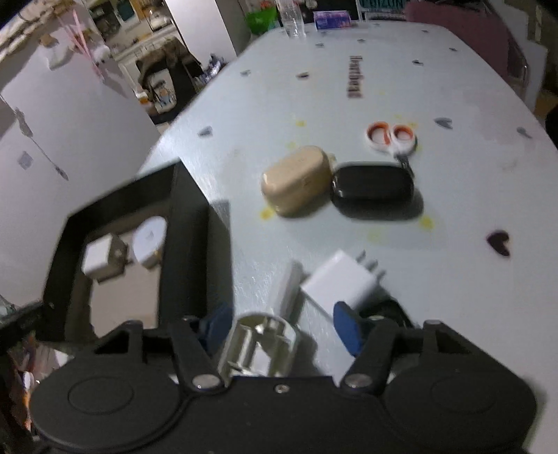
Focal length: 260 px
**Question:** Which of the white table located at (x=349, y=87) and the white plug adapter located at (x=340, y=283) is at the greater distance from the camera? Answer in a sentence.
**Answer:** The white table is deeper.

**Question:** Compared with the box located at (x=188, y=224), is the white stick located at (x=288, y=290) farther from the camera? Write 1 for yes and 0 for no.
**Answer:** 0

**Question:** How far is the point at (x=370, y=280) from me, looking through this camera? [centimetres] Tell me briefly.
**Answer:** Looks like 17.1 cm.

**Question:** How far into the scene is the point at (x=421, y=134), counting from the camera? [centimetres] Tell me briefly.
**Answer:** Approximately 27.5 cm.

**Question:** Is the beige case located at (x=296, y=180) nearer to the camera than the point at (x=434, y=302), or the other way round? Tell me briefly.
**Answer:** Closer: the point at (x=434, y=302)

